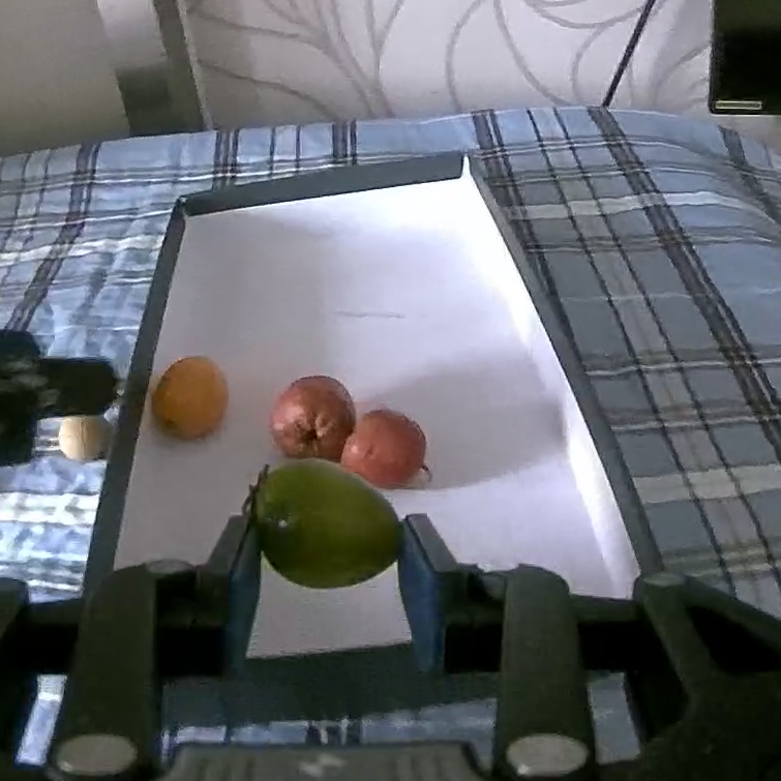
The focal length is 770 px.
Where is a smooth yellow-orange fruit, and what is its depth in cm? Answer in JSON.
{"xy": [187, 403], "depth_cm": 32.0}
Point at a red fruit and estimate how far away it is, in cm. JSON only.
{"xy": [313, 413], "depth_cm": 29.2}
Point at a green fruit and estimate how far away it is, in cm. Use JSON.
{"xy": [325, 524], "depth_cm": 14.0}
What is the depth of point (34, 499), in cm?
32.3
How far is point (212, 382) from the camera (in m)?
0.33
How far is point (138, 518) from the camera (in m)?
0.28
